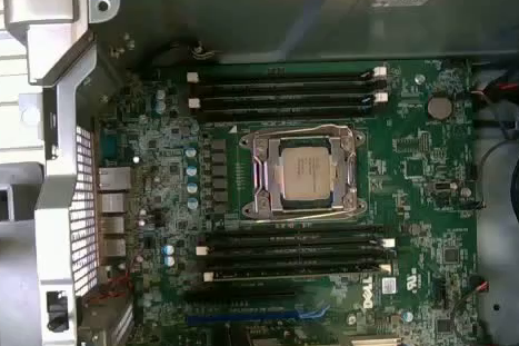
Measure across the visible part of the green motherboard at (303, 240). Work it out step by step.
Actual size ≈ 28.7 cm
Edge pixels: (125, 240), (476, 240)
Size in pixels = 476 - 125 = 351 px
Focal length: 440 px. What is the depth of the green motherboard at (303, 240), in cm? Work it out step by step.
Depth = focal length × actual size / size in pixels = 440 × 28.7 / 351 = 36.0 cm
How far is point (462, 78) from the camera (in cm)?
35.3
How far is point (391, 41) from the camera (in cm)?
31.6
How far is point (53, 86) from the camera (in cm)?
22.4
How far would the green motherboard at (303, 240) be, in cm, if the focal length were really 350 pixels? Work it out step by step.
Depth = focal length × actual size / size in pixels = 350 × 28.7 / 351 = 28.6 cm
